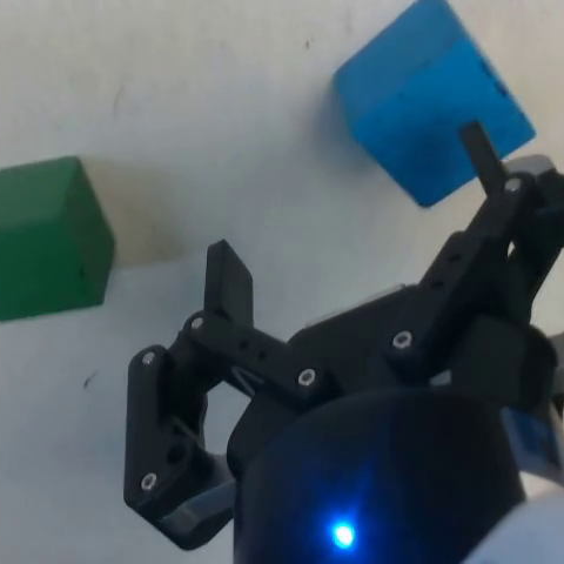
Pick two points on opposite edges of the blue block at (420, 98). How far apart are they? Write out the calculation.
Physical span ≈ 6.5 cm
Edge pixels: (377, 37), (474, 175)
Span in pixels = √((474 − 377)² + (175 − 37)²) = 169 px
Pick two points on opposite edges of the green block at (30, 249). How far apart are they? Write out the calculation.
Physical span ≈ 6.6 cm
Edge pixels: (14, 167), (43, 314)
Span in pixels = √((43 − 14)² + (314 − 167)²) = 150 px
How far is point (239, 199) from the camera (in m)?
0.330
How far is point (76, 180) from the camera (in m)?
0.307
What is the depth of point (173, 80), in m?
0.293
